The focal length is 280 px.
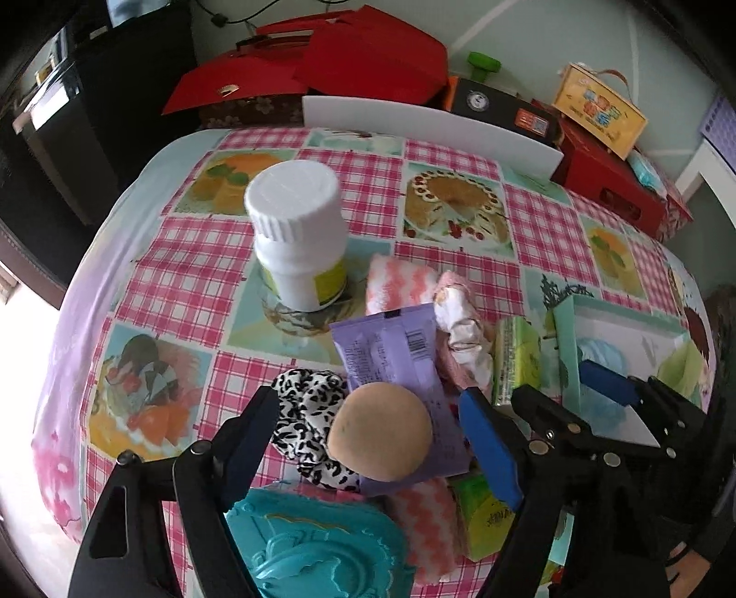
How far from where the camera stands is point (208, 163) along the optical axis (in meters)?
0.268

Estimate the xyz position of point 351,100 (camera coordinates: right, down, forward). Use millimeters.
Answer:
(-21, -297, 304)

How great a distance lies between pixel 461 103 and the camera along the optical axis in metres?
0.281

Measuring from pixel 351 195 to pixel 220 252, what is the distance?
0.133 meters

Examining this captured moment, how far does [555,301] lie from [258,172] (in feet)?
1.081

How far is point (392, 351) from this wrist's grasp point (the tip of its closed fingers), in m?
0.030

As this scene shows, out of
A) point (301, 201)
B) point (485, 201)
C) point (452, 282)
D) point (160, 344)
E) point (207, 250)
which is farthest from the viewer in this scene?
point (485, 201)

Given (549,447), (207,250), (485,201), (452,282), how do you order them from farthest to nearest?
(485,201) > (207,250) > (452,282) > (549,447)

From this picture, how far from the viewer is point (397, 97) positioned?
29.8 centimetres

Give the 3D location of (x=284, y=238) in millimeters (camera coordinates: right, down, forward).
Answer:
(-39, -37, 128)

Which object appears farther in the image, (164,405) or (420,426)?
(164,405)

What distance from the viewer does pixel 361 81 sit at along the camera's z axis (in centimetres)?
28.3

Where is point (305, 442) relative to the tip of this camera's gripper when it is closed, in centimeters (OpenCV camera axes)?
(-3.2, 3.2, 0.5)

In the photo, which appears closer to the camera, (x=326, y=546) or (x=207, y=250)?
(x=326, y=546)

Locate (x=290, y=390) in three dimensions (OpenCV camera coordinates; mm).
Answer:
(-46, 45, 164)

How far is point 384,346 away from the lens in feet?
0.505

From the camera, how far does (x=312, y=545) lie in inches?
2.98

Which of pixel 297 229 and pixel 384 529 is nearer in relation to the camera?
pixel 384 529

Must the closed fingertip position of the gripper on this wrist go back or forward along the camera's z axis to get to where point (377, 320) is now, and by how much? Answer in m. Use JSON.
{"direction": "forward", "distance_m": 0.029}

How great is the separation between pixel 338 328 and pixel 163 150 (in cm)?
41.0

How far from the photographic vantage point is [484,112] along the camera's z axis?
285 millimetres

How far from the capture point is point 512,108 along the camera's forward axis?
0.901ft

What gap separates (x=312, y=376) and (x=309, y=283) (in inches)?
2.19

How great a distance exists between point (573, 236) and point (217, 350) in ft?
1.263

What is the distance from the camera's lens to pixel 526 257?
0.238 meters

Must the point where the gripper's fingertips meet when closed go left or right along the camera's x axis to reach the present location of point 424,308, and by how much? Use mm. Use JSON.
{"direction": "right", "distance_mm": 33}

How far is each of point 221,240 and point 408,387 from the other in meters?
0.202
